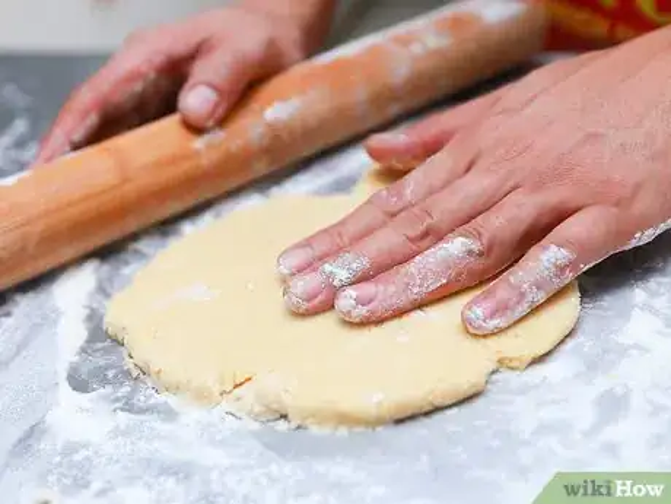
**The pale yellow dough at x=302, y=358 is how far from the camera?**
525 mm

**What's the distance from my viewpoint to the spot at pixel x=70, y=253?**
589 mm

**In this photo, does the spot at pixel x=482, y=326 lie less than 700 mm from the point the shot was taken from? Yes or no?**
yes

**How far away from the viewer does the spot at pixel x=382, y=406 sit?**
508 mm

